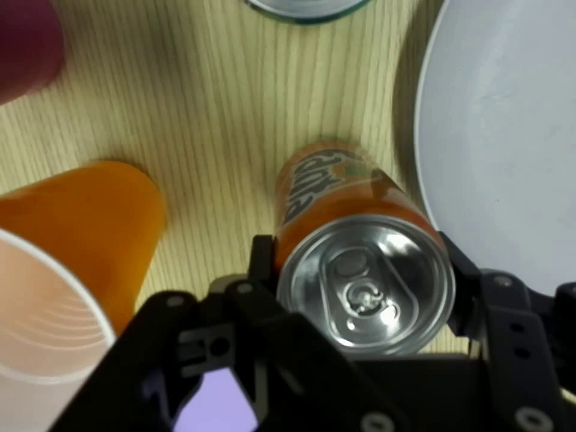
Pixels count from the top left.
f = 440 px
<question>How far away from the viewer does the orange cup near (119,221) sit?
Options: 17.3 cm | 29.8 cm</question>
<answer>17.3 cm</answer>
<question>Need depth of the grey plate near (540,150) from the camera.
Options: 51.3 cm | 23.3 cm</question>
<answer>23.3 cm</answer>
<question>How long would a straight line from the orange can near (363,240) to pixel (258,395) be?
Options: 3.5 cm | 5.5 cm</question>
<answer>5.5 cm</answer>
